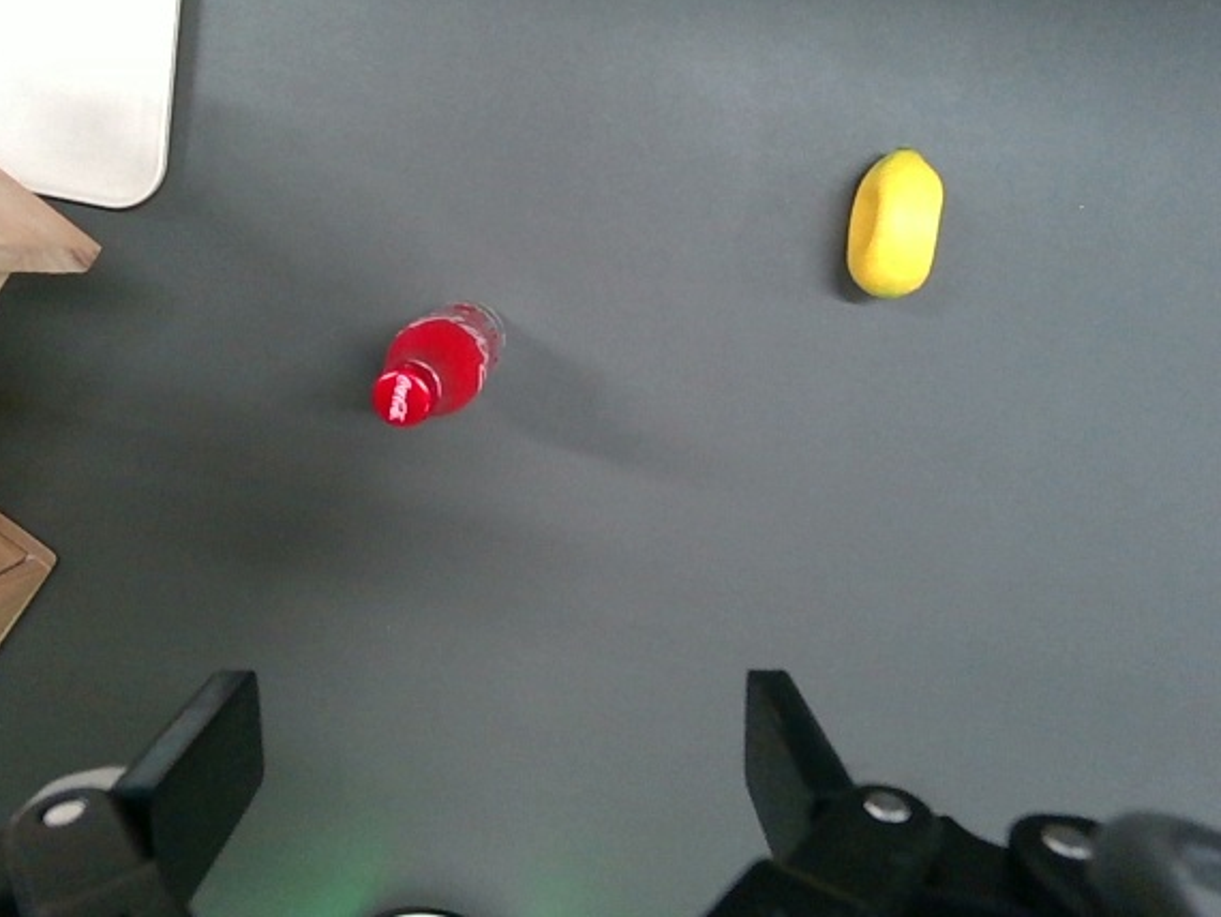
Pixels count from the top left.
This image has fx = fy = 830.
I'm curious how wide the lemon at <894, 219> is.
(a) 4 inches (b) 2 inches (c) 8 inches
(b)
What's the biggest dimension of the lemon at <894, 219>?
(a) 3 inches (b) 8 inches (c) 12 inches (d) 5 inches
(a)
In this picture, how far from the camera is the lemon at <894, 219>?
(a) 18 inches (b) 8 inches
(a)
